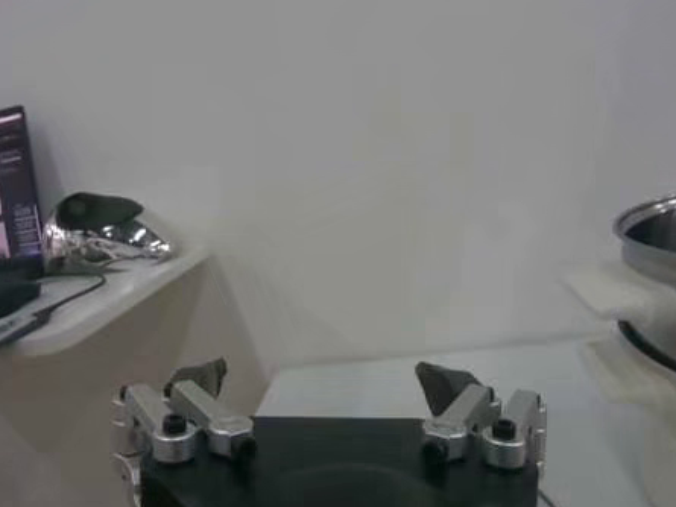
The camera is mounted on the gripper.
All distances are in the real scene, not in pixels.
The straight-line distance between the spot at column 603, row 96 and the spot at column 69, row 266 is 0.744m.
Of the spot at column 448, row 166 and the spot at column 623, row 217, nearest the camera position is the spot at column 623, row 217.
The camera is separated from the spot at column 603, row 96 by 0.652m.
From the spot at column 125, row 195 to the spot at column 318, row 41 it is 0.363m.
The distance between the lens and the spot at column 125, row 195 is 0.744m.
The Euclidean distance from the spot at column 448, row 166 to the spot at column 623, row 217 measures 0.306m.
